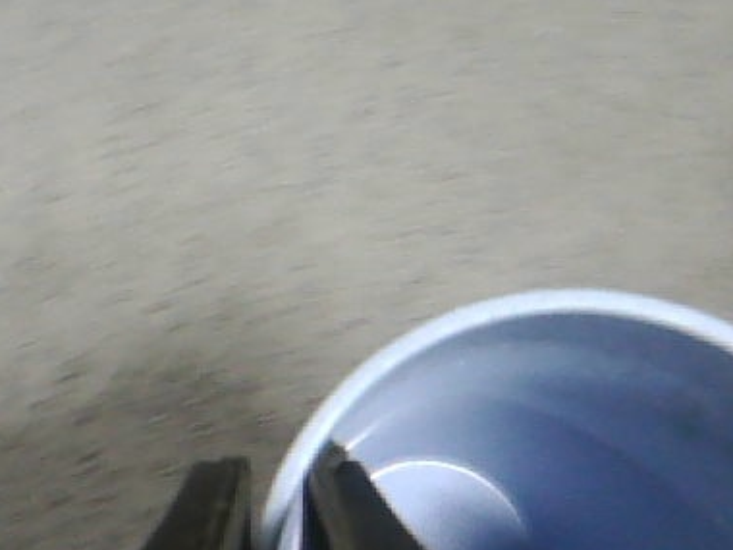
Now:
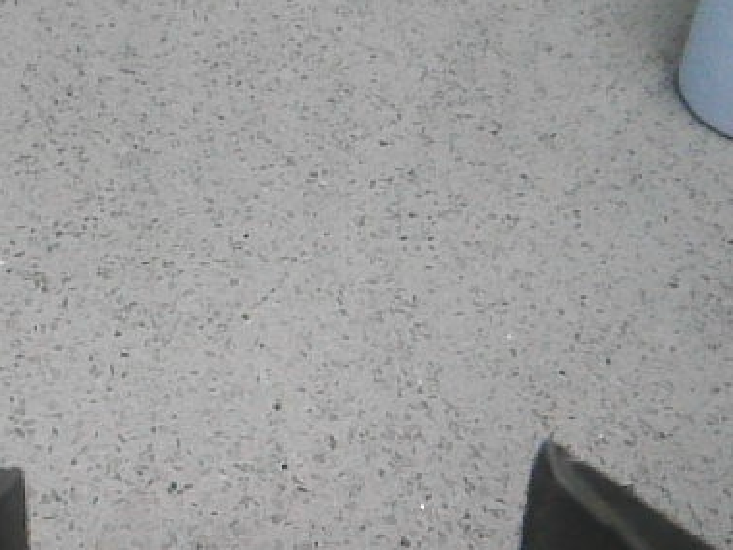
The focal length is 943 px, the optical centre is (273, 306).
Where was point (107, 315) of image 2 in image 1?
out of view
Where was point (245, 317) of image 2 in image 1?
out of view
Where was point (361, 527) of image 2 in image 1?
out of view
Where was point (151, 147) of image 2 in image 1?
out of view
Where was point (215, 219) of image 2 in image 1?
out of view
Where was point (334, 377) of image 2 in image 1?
out of view
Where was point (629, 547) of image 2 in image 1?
on the gripper
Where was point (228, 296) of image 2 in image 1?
out of view
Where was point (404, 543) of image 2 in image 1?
out of view
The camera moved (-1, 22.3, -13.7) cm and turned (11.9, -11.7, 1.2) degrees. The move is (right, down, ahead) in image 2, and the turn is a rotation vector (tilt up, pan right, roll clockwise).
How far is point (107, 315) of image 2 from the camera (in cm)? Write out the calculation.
Match in image 1: out of view, so can't triangulate
Depth by eye ≈ 29.9 cm
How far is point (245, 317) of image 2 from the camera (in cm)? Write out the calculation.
Match in image 1: out of view, so can't triangulate
Depth by eye ≈ 30.5 cm
